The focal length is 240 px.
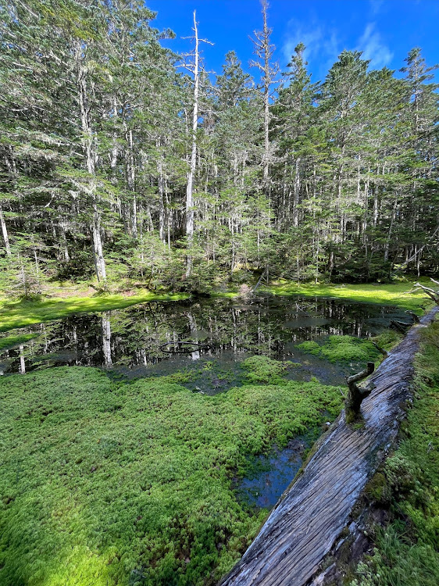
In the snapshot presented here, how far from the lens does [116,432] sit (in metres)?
4.01

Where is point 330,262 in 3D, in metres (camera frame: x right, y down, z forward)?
(10.15, -2.81, 21.61)

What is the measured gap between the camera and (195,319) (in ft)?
38.6

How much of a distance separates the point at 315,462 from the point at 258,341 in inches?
248

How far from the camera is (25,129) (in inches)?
619

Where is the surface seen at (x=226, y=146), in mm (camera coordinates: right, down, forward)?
(669, -14758, 23891)

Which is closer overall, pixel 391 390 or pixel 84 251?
pixel 391 390

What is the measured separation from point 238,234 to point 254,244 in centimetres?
156

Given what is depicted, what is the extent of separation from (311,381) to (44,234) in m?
25.5

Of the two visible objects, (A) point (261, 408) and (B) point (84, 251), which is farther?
(B) point (84, 251)

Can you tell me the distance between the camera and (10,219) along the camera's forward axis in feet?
72.6

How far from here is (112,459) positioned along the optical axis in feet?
11.4

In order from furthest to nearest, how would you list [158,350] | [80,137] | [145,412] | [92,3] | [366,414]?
[92,3], [80,137], [158,350], [145,412], [366,414]

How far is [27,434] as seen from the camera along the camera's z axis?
3.99 m

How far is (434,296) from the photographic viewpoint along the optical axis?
9039 mm

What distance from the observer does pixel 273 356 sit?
741 cm

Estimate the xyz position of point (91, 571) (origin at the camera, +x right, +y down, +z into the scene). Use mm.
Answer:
(-1159, 2528, 2152)

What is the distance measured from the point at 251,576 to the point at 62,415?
4489 mm

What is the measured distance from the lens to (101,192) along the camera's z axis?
1650 centimetres

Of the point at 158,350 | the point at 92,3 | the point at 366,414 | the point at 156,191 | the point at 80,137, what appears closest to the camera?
the point at 366,414

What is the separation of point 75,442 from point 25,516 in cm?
121

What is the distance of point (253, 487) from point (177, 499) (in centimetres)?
101

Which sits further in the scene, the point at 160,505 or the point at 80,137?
the point at 80,137
